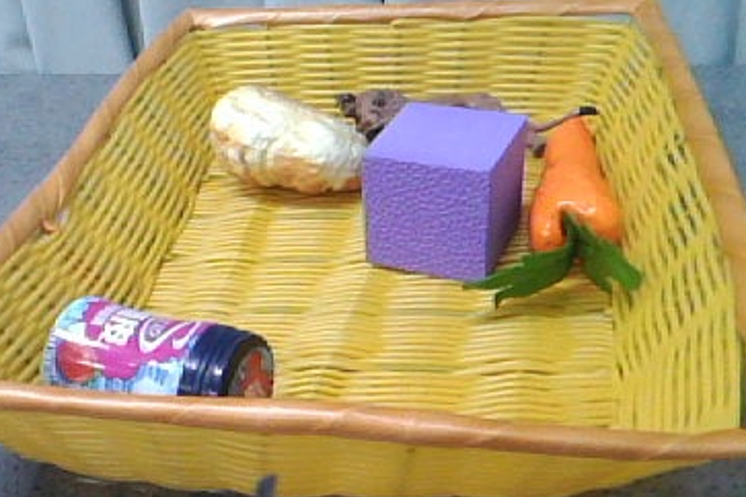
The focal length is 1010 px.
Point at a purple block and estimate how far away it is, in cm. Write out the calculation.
Location: (442, 171)
Edge pixels: (431, 273), (451, 108)
Span in the image = √((451 − 431)² + (273 − 108)²) = 166 px
True span ≈ 7.9 cm
Distance from the camera = focal length × true span / span in the image = 1010 × 7.9 / 166 = 48.1 cm
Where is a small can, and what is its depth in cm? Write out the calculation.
Location: (107, 346)
Edge pixels: (50, 337), (272, 363)
Span in the image = √((272 − 50)² + (363 − 337)²) = 224 px
True span ≈ 8.4 cm
Distance from the camera = focal length × true span / span in the image = 1010 × 8.4 / 224 = 37.9 cm
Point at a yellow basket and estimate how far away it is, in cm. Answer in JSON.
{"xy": [420, 391], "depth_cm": 40.6}
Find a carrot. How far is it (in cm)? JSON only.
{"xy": [574, 189], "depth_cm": 45.4}
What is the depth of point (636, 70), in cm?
53.6
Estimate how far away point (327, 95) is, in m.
0.623
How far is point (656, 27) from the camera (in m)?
0.548
